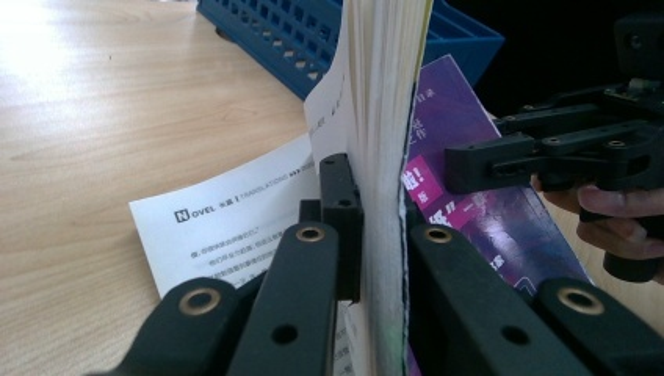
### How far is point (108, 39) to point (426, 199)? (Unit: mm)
295

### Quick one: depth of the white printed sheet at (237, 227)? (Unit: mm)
187

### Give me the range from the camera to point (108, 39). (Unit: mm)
287

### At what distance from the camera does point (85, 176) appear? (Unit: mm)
186

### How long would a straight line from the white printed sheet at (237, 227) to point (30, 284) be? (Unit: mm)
89

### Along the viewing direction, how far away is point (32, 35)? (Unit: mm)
257

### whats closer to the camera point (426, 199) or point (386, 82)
point (386, 82)

